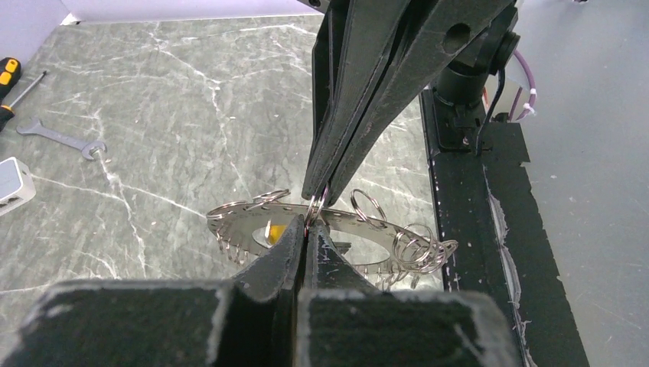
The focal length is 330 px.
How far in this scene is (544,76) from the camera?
0.493 meters

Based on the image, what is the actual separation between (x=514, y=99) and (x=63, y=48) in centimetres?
79.9

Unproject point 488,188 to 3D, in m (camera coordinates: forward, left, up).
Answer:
(0.402, -0.201, -0.004)

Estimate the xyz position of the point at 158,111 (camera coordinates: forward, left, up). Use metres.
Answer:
(0.517, 0.261, 0.117)

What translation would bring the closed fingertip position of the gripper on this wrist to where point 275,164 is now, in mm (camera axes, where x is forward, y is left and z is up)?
(299, 60, 46)

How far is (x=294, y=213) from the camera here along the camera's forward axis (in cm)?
15.9

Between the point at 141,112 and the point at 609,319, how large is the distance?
2.140ft

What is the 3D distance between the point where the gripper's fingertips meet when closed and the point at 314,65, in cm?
7.4

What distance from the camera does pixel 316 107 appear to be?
0.493 ft

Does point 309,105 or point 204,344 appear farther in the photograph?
point 309,105

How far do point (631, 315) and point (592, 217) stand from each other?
105 millimetres

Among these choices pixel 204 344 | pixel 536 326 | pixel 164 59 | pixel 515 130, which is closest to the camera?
pixel 204 344

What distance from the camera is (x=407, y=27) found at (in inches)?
4.12

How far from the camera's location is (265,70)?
0.549 metres

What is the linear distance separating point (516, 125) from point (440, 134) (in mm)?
110

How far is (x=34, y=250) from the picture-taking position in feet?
1.332

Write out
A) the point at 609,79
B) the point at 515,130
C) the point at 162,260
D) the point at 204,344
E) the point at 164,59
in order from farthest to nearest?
1. the point at 164,59
2. the point at 609,79
3. the point at 515,130
4. the point at 162,260
5. the point at 204,344

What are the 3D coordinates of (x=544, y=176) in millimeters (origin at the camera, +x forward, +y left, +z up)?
(406, -274, 12)

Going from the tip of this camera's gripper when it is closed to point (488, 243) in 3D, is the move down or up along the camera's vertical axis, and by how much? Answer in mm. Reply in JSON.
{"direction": "down", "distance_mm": 47}

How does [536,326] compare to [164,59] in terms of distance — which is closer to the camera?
[536,326]

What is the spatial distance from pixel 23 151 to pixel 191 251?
33.9cm

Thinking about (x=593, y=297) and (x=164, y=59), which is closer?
(x=593, y=297)

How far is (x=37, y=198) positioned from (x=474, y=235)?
0.567 m

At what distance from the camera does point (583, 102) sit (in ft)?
1.516

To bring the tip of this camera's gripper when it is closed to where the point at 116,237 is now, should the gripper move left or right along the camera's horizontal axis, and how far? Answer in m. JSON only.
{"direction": "left", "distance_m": 0.251}

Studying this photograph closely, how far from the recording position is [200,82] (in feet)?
1.791

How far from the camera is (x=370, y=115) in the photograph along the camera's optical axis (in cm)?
11.9
